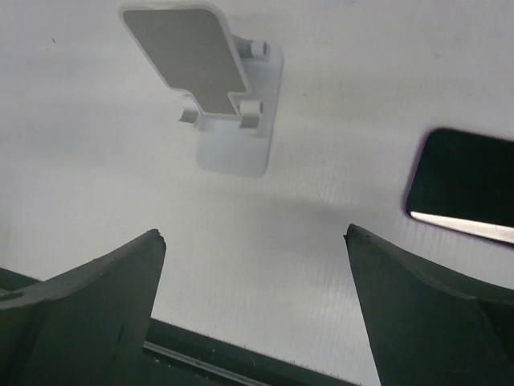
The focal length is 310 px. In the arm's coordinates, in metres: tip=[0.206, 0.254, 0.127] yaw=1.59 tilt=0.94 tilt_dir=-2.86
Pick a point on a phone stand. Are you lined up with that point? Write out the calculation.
Phone stand: at (218, 80)
Going straight down, the gripper lands at: (303, 220)
Offset right in the image: about -0.041 m
Offset up in the image: about 0.094 m
Image right, in the arm's axes = (cos(yaw), sin(yaw)) = (cos(1.59), sin(1.59)) = (-0.019, 1.000)
Image up, in the arm's axes = (-sin(yaw), cos(yaw)) = (-1.000, -0.019)
Move = offset right * image right + offset up * image up = -0.041 * (-0.019, 1.000) + 0.094 * (-1.000, -0.019) = (-0.093, -0.043) m
Target = tip + move = (0.206, 0.254) + (-0.093, -0.043) = (0.113, 0.211) m
Distance to move = sqrt((-0.093)^2 + (-0.043)^2) = 0.102 m
Lined up (within 0.02 m)? 0.102 >= 0.02, so no
